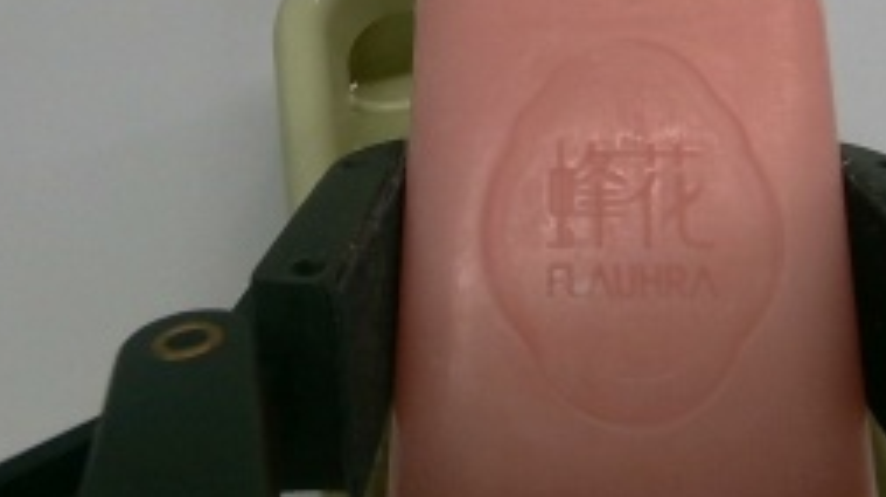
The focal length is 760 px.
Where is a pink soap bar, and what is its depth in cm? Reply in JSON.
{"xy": [632, 411], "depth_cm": 7.6}
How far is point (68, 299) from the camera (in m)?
0.138
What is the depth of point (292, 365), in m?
0.069
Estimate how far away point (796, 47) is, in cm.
8.8
